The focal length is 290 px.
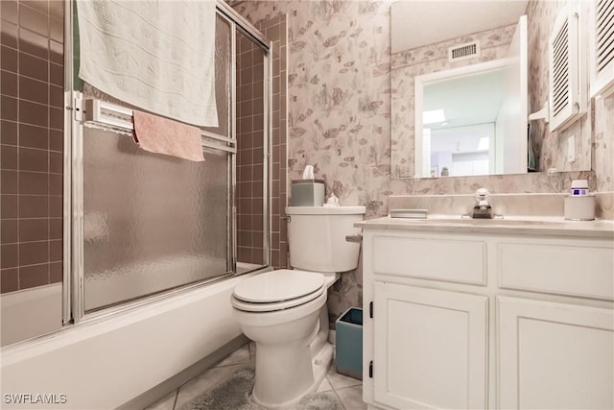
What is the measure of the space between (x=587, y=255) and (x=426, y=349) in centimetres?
53

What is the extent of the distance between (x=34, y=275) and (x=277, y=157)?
1.47 meters

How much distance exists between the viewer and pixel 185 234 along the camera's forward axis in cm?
144

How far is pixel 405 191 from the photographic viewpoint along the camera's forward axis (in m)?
1.55

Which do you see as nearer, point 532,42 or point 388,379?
point 388,379

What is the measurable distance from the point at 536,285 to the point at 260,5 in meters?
2.26

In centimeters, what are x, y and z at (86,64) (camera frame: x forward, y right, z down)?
(100, -76, -49)

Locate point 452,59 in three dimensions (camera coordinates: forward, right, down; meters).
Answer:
(1.44, 0.72, -0.72)

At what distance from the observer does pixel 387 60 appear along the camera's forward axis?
160cm

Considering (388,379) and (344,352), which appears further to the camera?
(344,352)

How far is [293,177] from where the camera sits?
1.90 m

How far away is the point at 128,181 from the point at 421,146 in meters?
1.39

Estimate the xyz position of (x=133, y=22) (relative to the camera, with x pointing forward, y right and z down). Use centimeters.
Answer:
(116, -69, -73)

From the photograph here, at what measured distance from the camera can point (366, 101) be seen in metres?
1.66

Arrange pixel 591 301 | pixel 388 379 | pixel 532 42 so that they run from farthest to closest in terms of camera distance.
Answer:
pixel 532 42, pixel 388 379, pixel 591 301

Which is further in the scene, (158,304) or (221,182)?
(221,182)

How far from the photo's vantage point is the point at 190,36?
54.7 inches

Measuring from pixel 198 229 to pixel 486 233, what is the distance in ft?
4.20

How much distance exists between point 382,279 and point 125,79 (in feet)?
4.07

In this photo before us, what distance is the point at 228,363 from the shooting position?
1483 millimetres

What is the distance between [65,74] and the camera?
0.98 m

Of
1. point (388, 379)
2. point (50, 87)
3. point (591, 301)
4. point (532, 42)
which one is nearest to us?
point (591, 301)

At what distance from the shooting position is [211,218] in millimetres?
1586
